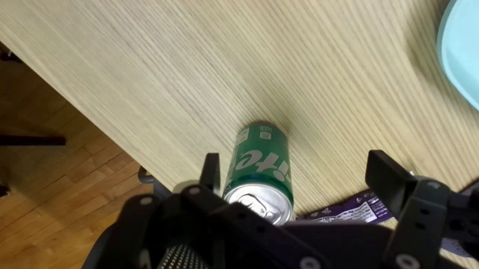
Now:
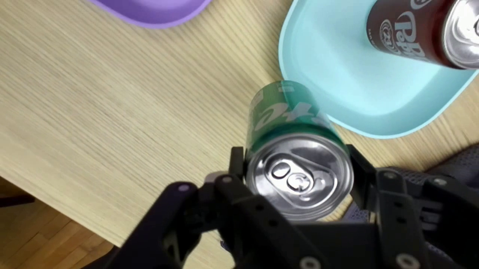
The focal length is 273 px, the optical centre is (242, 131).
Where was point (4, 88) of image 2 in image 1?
[108, 18]
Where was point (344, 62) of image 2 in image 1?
out of view
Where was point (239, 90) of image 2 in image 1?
[369, 59]
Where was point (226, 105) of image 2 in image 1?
[347, 74]
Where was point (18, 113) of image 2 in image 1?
[117, 49]
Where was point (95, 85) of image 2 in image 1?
[208, 29]
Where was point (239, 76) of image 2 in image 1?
[375, 41]
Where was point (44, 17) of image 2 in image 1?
out of view
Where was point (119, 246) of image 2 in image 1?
hidden
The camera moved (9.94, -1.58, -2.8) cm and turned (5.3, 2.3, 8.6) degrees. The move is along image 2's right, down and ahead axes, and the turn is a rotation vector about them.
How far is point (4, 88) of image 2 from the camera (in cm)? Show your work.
Match in image 1: (108, 18)
Lens distortion: small
Corrected for the turn = (108, 18) rotated by (-5.3, -2.3, -8.6) degrees = (85, 66)
Parallax in x = 85 - 4 = 81 px
Pixels from centre = 85 - 242 = -157 px
Depth = (focal length * move right - pixels from centre * move ahead) / parallax = (273 * 9.94 - (-157) * (-2.8)) / 81 = (2713.62 - 439.6) / 81 = 2274.02 / 81 = 28.1 cm
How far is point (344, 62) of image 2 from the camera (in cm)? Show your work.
Match in image 1: out of view, so can't triangulate
Depth ≈ 27.6 cm
